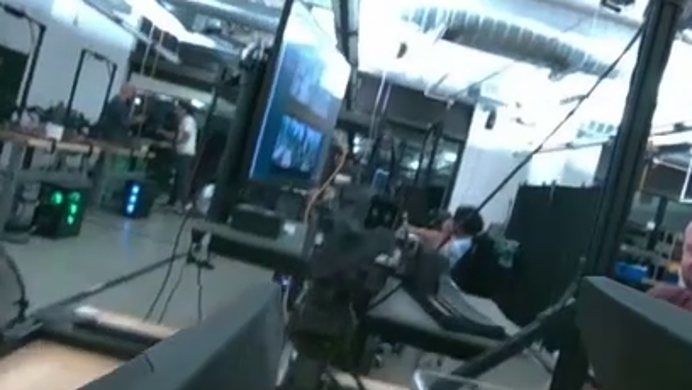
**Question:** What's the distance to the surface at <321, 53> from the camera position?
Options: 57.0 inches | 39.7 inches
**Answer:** 57.0 inches

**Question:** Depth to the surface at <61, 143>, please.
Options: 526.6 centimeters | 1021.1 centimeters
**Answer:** 526.6 centimeters

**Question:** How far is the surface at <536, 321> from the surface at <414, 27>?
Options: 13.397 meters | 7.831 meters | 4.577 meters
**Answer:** 4.577 meters

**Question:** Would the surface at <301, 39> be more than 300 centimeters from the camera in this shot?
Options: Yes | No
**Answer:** No

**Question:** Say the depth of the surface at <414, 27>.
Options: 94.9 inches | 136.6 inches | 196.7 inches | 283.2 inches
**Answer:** 196.7 inches

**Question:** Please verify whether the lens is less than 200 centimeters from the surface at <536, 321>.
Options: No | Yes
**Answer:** Yes

